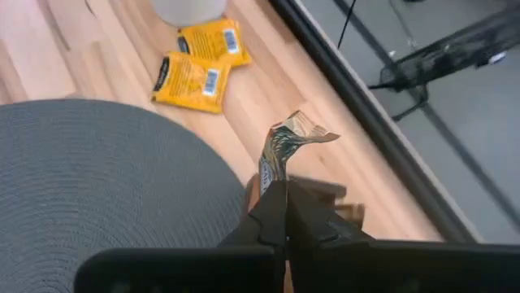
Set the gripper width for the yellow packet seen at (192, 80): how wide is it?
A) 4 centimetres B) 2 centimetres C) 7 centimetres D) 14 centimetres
C
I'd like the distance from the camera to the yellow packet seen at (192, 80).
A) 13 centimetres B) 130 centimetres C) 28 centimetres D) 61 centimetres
C
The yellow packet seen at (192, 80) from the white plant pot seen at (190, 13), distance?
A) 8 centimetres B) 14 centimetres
A
